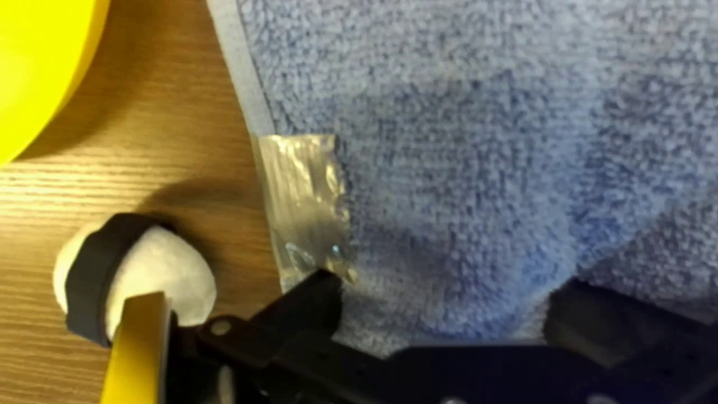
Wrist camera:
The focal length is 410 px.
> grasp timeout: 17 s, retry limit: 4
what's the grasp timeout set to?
17 s
> Is the point at (x=321, y=259) nearer to the point the photo was taken from than the towel seen at (x=448, y=140)? Format: JSON
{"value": false}
> Given the point at (x=454, y=115) and the point at (x=236, y=109), return the one farther from the camera. Format: JSON
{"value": "point at (x=236, y=109)"}
> The point at (x=326, y=203) is it farther from camera than the point at (x=466, y=375)? Format: JSON
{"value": true}
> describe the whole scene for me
A blue-grey terry towel lies on a wood-grain surface, with dark gripper parts reaching in along the bottom edge and a shiny clear strip on the towel's left edge. To the left there's a white rounded object with a black band around it, and part of a bright yellow object shows in the top left corner.
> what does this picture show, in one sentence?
A close-up of a robot gripper at a fluffy blue-grey towel on a wooden surface, with a white object wrapped in a black band and a yellow item nearby.
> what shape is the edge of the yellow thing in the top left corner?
curved, like part of a circle
